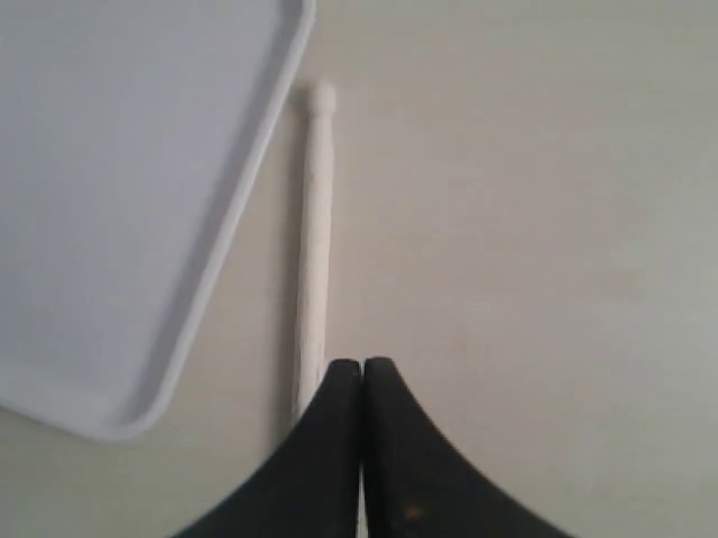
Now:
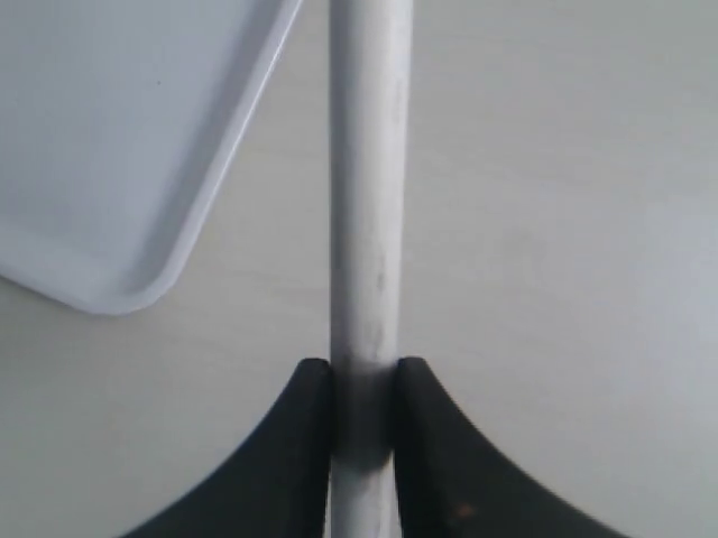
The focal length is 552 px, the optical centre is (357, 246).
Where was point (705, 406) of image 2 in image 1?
[668, 481]
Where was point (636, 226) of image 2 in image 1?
[573, 317]
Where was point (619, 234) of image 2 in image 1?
[558, 326]
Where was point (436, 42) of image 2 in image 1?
[368, 176]
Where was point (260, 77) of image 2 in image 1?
[222, 225]
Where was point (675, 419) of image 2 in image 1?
[641, 496]
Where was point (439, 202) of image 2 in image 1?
[388, 313]
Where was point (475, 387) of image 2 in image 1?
hidden
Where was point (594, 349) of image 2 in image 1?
[550, 435]
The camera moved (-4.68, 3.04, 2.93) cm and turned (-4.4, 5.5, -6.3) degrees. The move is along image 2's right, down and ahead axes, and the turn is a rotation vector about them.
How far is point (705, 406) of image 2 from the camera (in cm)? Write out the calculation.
Same point in image 1: (668, 481)
Lens distortion: small
Without the rotation = (668, 481) rotated by (4.4, -5.5, 6.3) degrees = (571, 451)
Disparity in x = 571 - 705 = -134 px
Pixels from centre = 571 - 357 = 214 px
Depth = (focal length · move right - pixels from centre · move ahead) / disparity = (552 · (-4.68) - 214 · 2.93) / (-134) = (-2583.36 - 627.02) / (-134) = -3210.38 / (-134) = 24.0 cm
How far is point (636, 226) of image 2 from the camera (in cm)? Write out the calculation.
Same point in image 1: (573, 317)
Lens distortion: small
Without the rotation = (573, 317) rotated by (4.4, -5.5, 6.3) degrees = (506, 292)
Disparity in x = 506 - 636 = -130 px
Pixels from centre = 506 - 357 = 149 px
Depth = (focal length · move right - pixels from centre · move ahead) / disparity = (552 · (-4.68) - 149 · 2.93) / (-130) = (-2583.36 - 436.57) / (-130) = -3019.93 / (-130) = 23.2 cm
